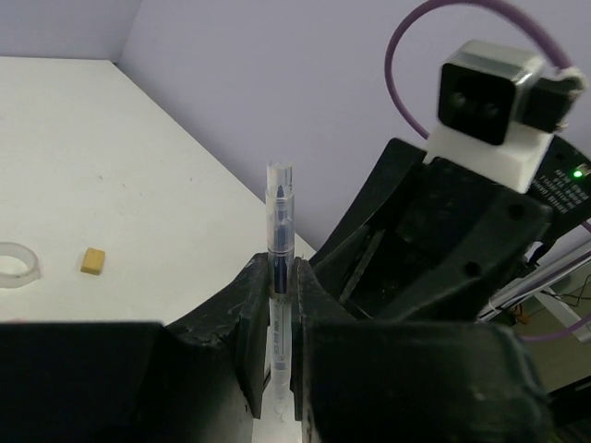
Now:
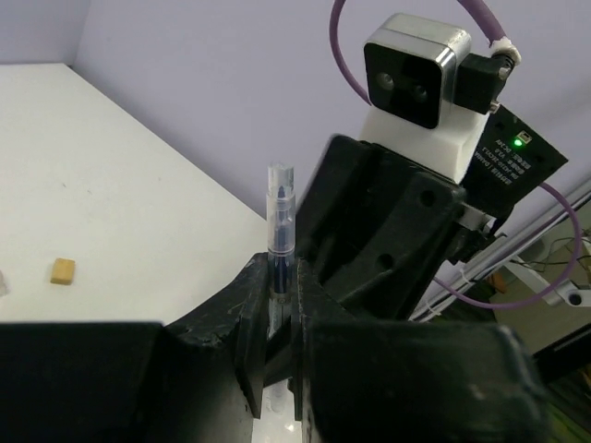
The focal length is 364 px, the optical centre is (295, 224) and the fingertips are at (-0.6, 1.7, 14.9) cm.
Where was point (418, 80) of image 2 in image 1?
[491, 98]
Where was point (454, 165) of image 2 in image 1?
[518, 180]
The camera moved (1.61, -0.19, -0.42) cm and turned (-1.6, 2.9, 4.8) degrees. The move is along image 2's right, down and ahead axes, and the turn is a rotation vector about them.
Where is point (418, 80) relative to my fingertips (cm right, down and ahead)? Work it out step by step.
Same point in image 1: (491, 98)
Lens distortion: small
With the camera's turn undone = (491, 98) rotated by (1.6, -2.9, -4.8) degrees = (458, 75)
Shift in x = 458 - 418 = 40 px
Pixels from centre = 458 - 295 = 163 px
Depth = (focal length * move right - pixels from centre * move ahead) / shift = (364 * 1.61 - 163 * (-0.42)) / 40 = (586.04 - (-68.46)) / 40 = 654.5 / 40 = 16.4 cm
Right of the camera = (x - centre x) * depth / focal length = (418 - 295) * 16.4 / 364 = 5.5 cm
Down from the camera = (y - centre y) * depth / focal length = (80 - 224) * 16.4 / 364 = -6.5 cm
From the fingertips = (right, down, depth) - fingertips = (5.5, -6.5, 16.4) - (-0.6, 1.7, 14.9) = (6.1, -8.2, 1.5) cm
Would closing now pinch that exact spot? no
